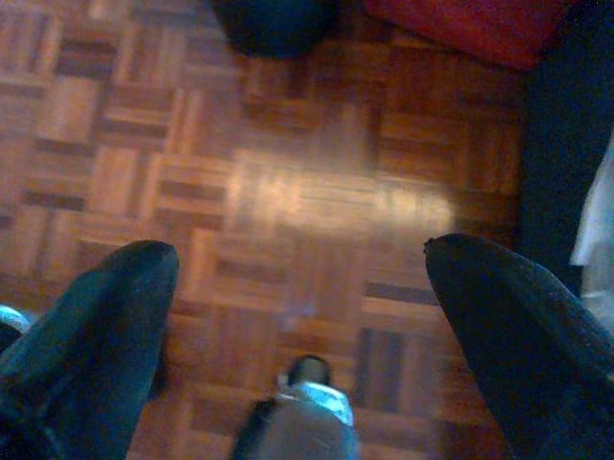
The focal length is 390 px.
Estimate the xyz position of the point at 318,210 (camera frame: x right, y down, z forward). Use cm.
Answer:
(2.5, -2.5, 67.5)

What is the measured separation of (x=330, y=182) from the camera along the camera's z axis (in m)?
0.683

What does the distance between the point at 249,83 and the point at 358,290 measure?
1.387ft

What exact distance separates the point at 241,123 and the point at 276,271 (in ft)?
0.907

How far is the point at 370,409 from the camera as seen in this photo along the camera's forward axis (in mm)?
625

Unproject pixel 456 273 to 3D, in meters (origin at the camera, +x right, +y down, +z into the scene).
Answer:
(0.035, 0.011, 0.088)

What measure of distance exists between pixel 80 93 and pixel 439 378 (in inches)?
32.42

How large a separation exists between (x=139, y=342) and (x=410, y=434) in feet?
2.151

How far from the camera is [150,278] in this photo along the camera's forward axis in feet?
0.268

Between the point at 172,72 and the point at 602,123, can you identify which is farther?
the point at 172,72

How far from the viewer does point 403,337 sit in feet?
2.089

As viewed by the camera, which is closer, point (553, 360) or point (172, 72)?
point (553, 360)

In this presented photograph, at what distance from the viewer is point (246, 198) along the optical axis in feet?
2.246

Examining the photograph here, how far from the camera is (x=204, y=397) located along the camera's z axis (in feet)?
2.095

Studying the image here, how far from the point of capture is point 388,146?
0.681 meters

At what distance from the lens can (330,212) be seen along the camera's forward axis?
0.674 meters
